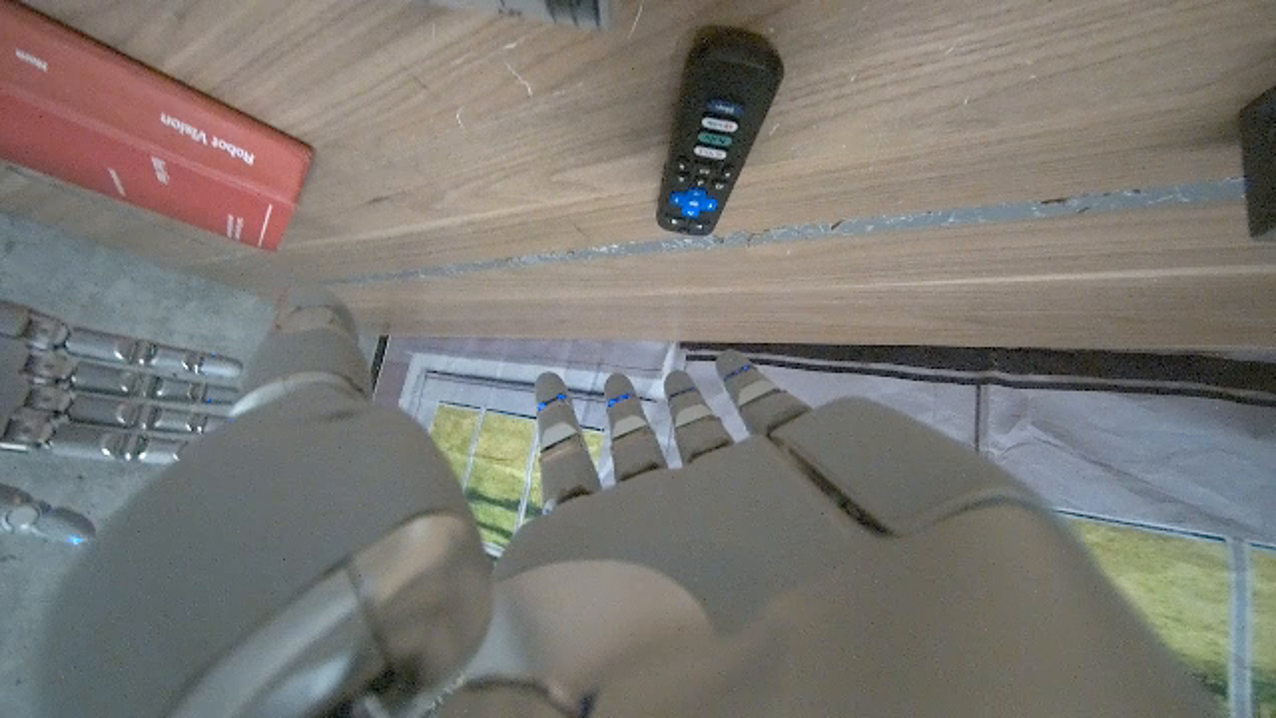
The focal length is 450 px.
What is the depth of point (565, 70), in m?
0.22
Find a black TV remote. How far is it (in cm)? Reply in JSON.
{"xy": [732, 72], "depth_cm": 18.2}
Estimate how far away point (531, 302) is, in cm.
56.9
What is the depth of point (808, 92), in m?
0.21
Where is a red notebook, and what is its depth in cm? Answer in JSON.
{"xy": [108, 126], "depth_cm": 26.8}
